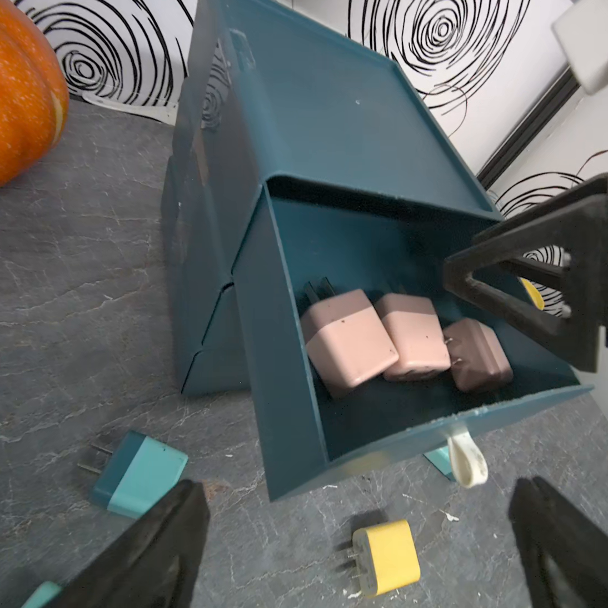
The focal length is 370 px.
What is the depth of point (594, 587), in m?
0.063
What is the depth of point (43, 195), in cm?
35.0
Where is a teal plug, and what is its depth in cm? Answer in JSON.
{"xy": [145, 465], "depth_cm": 24.8}
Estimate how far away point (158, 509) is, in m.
0.079
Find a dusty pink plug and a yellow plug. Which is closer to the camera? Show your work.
Dusty pink plug: pixel (482, 372), depth ≈ 22.9 cm
Yellow plug: pixel (386, 558), depth ≈ 29.1 cm
Depths: 22.9 < 29.1
Answer: dusty pink plug
